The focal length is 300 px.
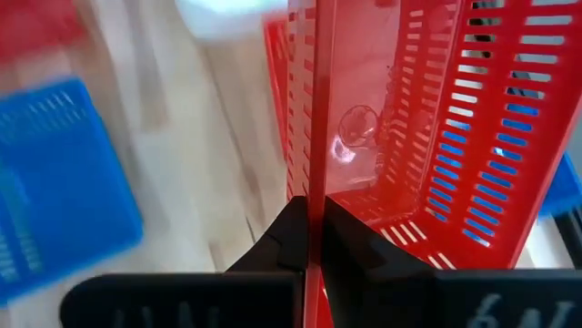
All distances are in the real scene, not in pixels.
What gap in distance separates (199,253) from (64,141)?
17.4cm

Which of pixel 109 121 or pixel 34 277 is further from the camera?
pixel 109 121

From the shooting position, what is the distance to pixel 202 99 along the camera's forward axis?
0.322 meters

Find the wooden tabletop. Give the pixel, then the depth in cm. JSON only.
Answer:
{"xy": [209, 173], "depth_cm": 30.9}

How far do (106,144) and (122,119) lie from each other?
0.029m

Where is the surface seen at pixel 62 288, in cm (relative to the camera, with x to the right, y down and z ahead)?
(-20.8, 11.3, 26.9)

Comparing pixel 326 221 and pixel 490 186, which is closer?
pixel 326 221

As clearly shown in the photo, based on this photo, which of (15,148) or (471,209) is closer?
(471,209)

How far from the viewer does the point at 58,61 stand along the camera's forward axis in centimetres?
30.5

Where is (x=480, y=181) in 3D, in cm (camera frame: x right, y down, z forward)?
(10.7, 1.0, 16.4)

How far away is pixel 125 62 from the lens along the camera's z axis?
31.6 centimetres

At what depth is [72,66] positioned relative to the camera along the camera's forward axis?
1.006ft

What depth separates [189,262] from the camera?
11.45 inches

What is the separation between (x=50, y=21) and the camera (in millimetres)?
288

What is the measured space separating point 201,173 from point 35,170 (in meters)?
0.155

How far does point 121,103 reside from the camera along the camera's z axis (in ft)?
1.010

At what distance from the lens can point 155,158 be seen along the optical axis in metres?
0.303

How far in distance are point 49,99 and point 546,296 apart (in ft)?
1.087
